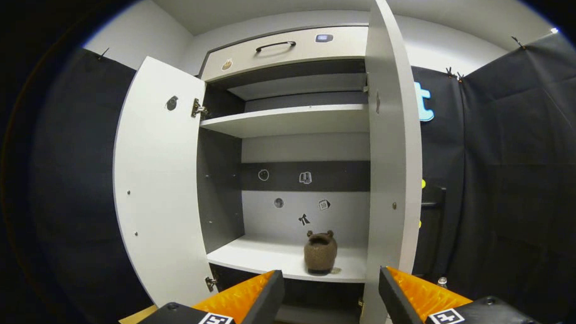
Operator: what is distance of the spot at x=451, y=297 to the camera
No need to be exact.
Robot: ~0.05 metres
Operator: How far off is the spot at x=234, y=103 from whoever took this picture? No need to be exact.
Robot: ~0.73 metres
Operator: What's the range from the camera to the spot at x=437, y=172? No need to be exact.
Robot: ~0.88 metres
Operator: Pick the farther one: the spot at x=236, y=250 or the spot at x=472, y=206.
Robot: the spot at x=472, y=206
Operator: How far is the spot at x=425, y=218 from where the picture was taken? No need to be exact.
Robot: ~0.87 metres
